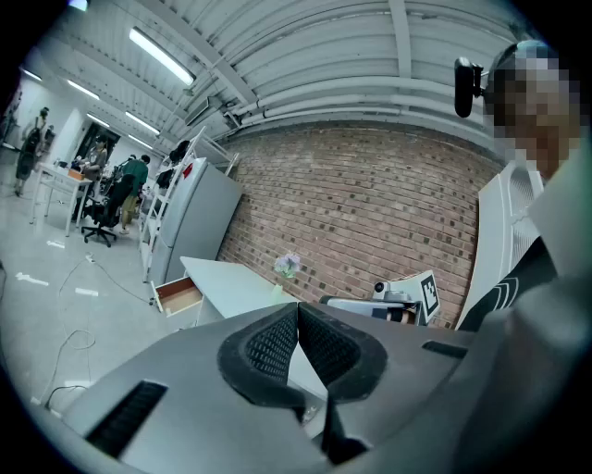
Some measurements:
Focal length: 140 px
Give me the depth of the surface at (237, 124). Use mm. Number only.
1807
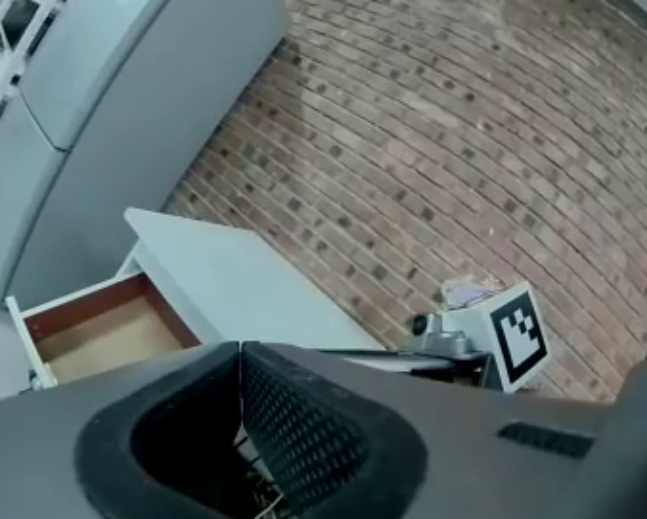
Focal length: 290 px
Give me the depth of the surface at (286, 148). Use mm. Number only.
1032
